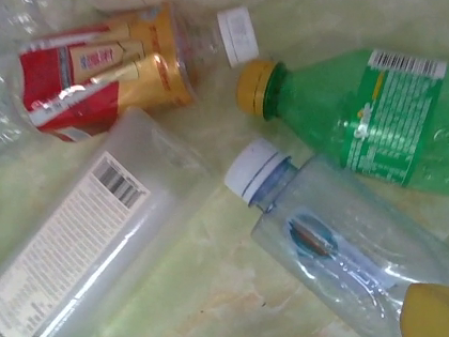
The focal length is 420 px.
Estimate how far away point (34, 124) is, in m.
0.229
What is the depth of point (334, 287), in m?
0.179
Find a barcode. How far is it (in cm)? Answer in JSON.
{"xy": [432, 69], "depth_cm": 17.8}
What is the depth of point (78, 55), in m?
0.223
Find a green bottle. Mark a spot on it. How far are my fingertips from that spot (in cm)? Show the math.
Where the fingertips would meet: at (192, 310), depth ≈ 9.3 cm
Green bottle: at (422, 124), depth ≈ 17.1 cm
Ahead = object depth − fingertip depth = 17.1 − 9.3 = 7.8 cm
Right of the fingertips ≈ 9.6 cm
Down from the fingertips ≈ -4.6 cm
Straight-line distance = √(ahead² + right² + down²) = √(7.8² + 9.6² + (-4.6)²) = 13.2 cm
